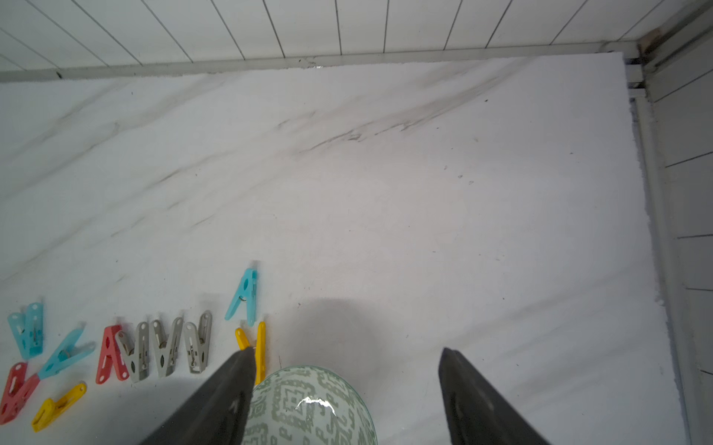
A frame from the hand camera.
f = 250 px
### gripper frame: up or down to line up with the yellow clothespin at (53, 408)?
down

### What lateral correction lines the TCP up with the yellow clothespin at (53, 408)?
32.2 cm left

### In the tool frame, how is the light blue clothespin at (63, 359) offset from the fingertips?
32.6 cm left, then 16.9 cm down, then 12.3 cm forward

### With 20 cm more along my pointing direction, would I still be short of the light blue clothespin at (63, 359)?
no

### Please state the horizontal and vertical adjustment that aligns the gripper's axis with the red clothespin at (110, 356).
26.7 cm left, then 16.1 cm down

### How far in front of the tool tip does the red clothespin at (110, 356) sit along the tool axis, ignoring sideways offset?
about 12.1 cm

